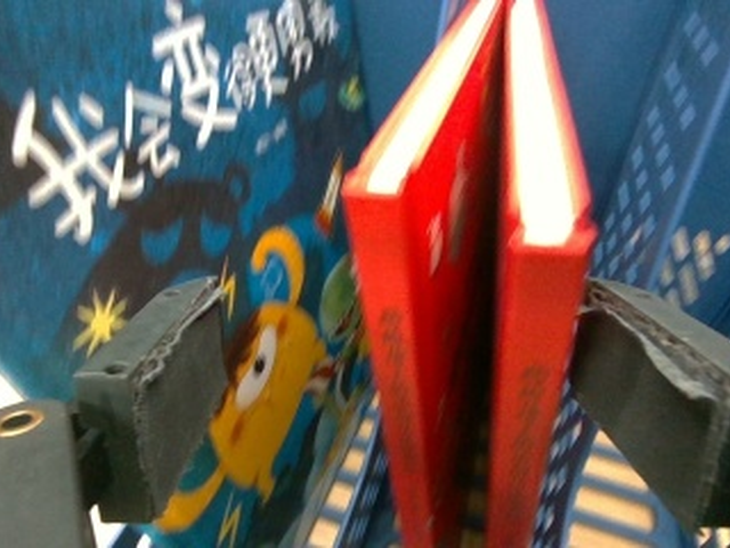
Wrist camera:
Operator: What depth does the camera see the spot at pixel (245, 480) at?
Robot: Around 8.1 in.
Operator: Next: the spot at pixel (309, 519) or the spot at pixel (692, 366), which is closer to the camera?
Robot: It's the spot at pixel (692, 366).
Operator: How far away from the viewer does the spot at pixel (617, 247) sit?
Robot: 8.6 in, roughly.
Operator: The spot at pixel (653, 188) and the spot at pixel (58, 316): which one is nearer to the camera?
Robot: the spot at pixel (58, 316)
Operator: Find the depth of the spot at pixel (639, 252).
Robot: Looks like 7.2 in.
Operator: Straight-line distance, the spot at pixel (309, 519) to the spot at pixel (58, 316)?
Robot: Roughly 7.8 in.
